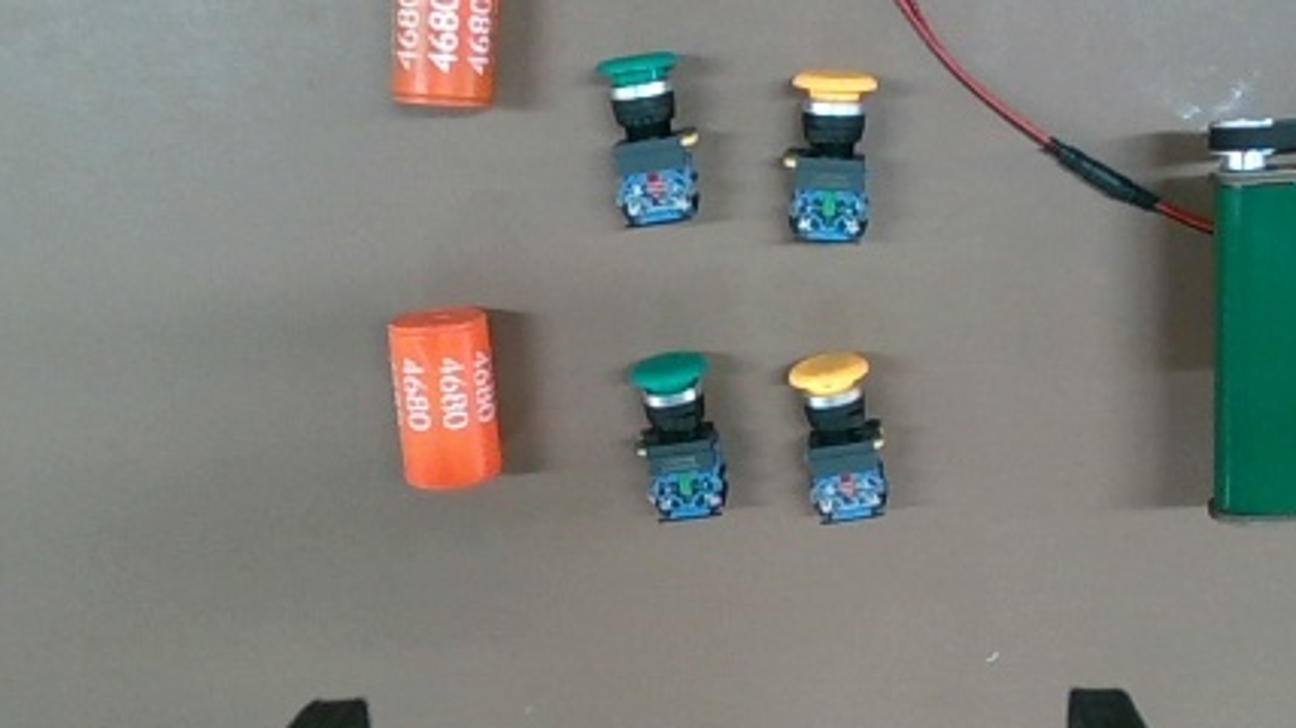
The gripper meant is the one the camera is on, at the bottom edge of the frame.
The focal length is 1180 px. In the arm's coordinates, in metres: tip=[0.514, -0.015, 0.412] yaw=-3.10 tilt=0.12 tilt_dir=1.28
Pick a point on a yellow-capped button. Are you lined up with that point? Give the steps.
Yellow-capped button: at (824, 377)
Where the gripper would land: (810, 243)
Offset right in the image ≈ 0.004 m
Offset up in the image ≈ -0.063 m
Image right, in the arm's axes = (cos(yaw), sin(yaw)) = (cos(-3.10), sin(-3.10)) = (-0.999, -0.042)
Image up, in the arm's axes = (-sin(yaw), cos(yaw)) = (0.042, -0.999)
Move = offset right × image right + offset up × image up = 0.004 × (-0.999, -0.042) + (-0.063) × (0.042, -0.999) = (-0.007, 0.063) m
New position = tip + move = (0.514, -0.015) + (-0.007, 0.063) = (0.507, 0.048) m
Distance to move = √((-0.007)² + 0.063²) = 0.063 m
Lined up (within 0.02 m)? 0.063 ≥ 0.02, so no
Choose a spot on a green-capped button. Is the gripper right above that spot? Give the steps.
Green-capped button: at (675, 371)
Where the gripper would land: (810, 243)
Offset right in the image ≈ -0.067 m
Offset up in the image ≈ -0.060 m
Image right, in the arm's axes = (cos(yaw), sin(yaw)) = (cos(-3.10), sin(-3.10)) = (-0.999, -0.042)
Image up, in the arm's axes = (-sin(yaw), cos(yaw)) = (0.042, -0.999)
Move = offset right × image right + offset up × image up = -0.067 × (-0.999, -0.042) + (-0.060) × (0.042, -0.999) = (0.064, 0.063) m
New position = tip + move = (0.514, -0.015) + (0.064, 0.063) = (0.578, 0.048) m
Distance to move = √(0.064² + 0.063²) = 0.090 m
Lined up (within 0.02 m)? 0.090 ≥ 0.02, so no
